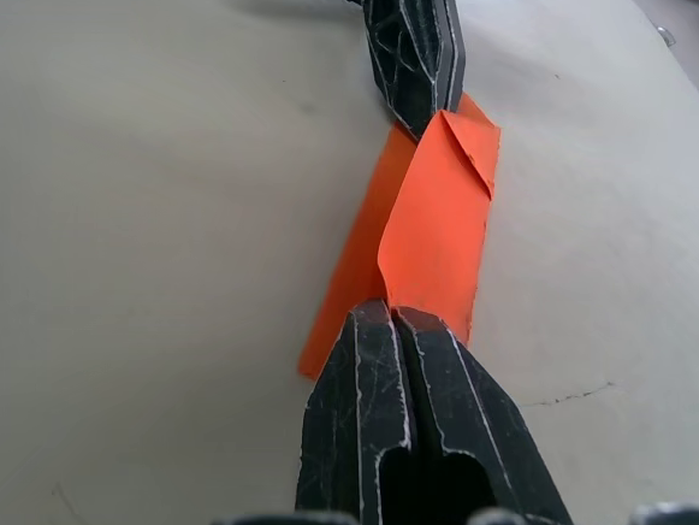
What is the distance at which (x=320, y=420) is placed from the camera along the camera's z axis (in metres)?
0.065

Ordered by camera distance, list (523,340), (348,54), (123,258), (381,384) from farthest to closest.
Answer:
(348,54), (523,340), (123,258), (381,384)

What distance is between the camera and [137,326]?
0.097m

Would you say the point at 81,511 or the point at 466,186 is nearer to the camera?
the point at 81,511

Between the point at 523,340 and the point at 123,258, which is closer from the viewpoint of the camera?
the point at 123,258

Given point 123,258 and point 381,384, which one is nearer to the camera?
point 381,384

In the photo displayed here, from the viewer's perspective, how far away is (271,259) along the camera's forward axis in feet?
0.371

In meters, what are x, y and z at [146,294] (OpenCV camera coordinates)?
(-0.043, 0.007, 0.100)

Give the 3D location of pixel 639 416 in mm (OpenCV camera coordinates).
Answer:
(84, 44, 133)

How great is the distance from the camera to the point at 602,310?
0.503ft

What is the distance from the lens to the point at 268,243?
115mm

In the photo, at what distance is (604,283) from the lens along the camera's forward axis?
16.2 centimetres

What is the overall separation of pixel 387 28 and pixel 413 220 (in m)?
0.083

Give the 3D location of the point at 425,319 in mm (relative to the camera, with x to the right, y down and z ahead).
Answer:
(14, 10, 86)

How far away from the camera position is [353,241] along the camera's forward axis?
0.416ft

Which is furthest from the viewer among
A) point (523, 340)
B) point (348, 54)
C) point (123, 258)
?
point (348, 54)

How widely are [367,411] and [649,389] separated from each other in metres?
0.121

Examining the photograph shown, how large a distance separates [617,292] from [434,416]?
0.130 meters

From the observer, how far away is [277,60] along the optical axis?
0.500ft

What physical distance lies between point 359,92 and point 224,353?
0.339ft

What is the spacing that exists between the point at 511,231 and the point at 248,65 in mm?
99

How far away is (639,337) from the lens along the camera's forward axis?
0.154 meters

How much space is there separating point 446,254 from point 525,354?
0.038 metres
